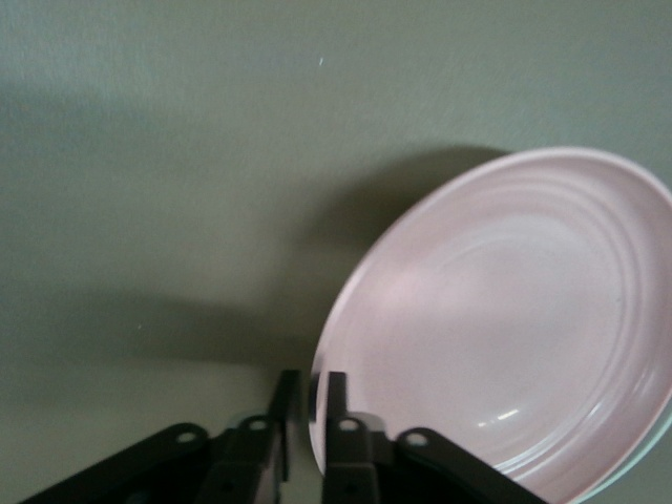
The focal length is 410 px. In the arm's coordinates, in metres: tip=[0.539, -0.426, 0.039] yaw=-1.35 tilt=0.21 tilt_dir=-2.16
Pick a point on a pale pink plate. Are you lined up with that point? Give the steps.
Pale pink plate: pixel (502, 322)
Spot straight below the gripper: (312, 404)
Gap right in the picture ≈ 0.092 m
Gap up in the picture ≈ 0.022 m
Picture right, in the arm's axes = (cos(yaw), sin(yaw)) = (cos(-1.35), sin(-1.35)) = (0.219, -0.976)
Picture up, in the arm's axes = (-sin(yaw), cos(yaw)) = (0.976, 0.219)
Move = gap right * picture right + gap up * picture up = 0.092 * (0.219, -0.976) + 0.022 * (0.976, 0.219) = (0.042, -0.085) m
Goal = tip + move = (0.539, -0.426) + (0.042, -0.085) = (0.581, -0.511) m
Length of the move = sqrt(0.042^2 + (-0.085)^2) = 0.095 m
Lined up (within 0.02 m)? 0.095 >= 0.02, so no
